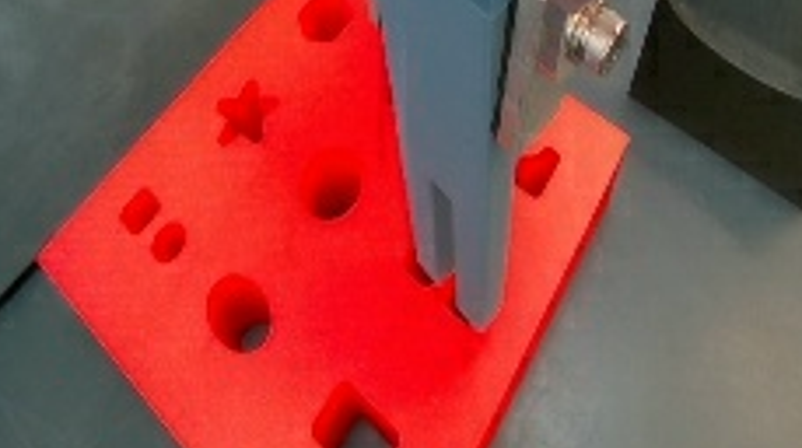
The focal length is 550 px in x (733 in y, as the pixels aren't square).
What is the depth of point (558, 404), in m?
0.289
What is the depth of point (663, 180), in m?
0.342
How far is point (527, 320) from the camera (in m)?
0.259
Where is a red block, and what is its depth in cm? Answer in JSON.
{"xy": [267, 201], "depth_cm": 29.3}
